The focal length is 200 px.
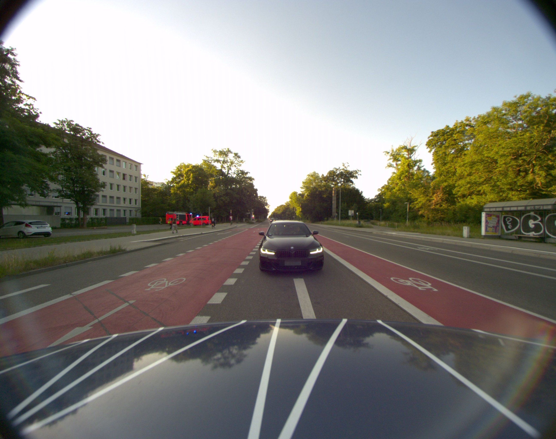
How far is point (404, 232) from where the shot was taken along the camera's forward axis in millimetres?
24705

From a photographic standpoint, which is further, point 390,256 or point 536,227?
point 536,227

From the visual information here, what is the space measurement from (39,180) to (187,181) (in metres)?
44.2

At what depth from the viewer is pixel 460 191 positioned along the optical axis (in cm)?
2608

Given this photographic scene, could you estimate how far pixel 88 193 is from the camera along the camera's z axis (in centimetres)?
3108

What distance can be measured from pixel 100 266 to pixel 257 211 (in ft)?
231

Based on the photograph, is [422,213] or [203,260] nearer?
[203,260]

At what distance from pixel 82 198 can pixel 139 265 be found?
118ft

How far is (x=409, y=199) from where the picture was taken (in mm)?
35407

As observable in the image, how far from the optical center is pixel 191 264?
745cm

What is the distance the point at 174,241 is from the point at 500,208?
2502 cm

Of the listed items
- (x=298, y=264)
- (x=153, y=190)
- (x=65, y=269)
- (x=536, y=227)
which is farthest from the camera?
(x=153, y=190)

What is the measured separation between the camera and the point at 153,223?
4941cm

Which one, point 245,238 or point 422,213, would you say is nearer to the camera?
point 245,238

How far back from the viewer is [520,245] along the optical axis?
12.5 metres

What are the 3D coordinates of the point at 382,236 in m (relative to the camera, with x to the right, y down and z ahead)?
(10.21, 1.48, 19.24)

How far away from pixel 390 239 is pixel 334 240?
5.24 m

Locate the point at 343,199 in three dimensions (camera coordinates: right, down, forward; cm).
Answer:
(2093, -719, 6307)

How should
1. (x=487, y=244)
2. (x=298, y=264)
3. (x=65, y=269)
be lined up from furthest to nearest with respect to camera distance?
(x=487, y=244)
(x=65, y=269)
(x=298, y=264)

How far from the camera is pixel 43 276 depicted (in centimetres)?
620

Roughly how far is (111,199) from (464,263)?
63.9 m

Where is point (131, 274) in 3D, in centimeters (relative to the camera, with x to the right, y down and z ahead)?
(-471, 169, 622)

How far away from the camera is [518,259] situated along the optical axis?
8.68m
